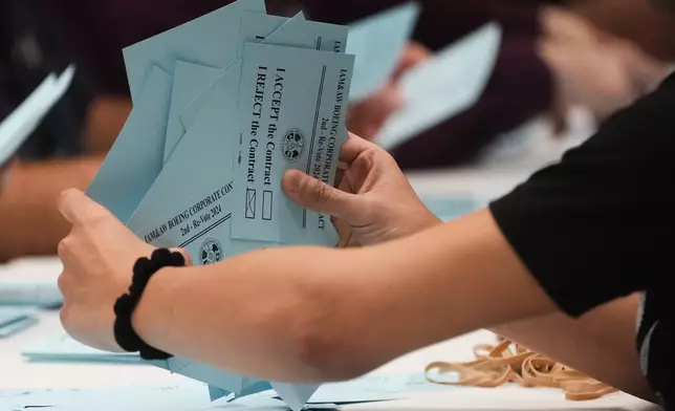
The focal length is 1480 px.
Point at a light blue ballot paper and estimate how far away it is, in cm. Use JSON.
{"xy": [286, 137], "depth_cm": 105.0}
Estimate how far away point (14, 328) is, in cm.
140.6
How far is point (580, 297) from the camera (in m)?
0.89
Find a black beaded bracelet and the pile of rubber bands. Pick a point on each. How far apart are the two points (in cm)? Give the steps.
Black beaded bracelet: pixel (133, 300), depth ≈ 97.9 cm
Pile of rubber bands: pixel (517, 372), depth ≈ 120.9 cm
Difference across the image ≈ 29.1 cm
Depth difference = 120.9 − 97.9 = 23.0 cm
Total distance = √(difference across the image² + depth difference²) = √(29.1² + 23.0²) = 37.1 cm
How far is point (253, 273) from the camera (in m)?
0.95
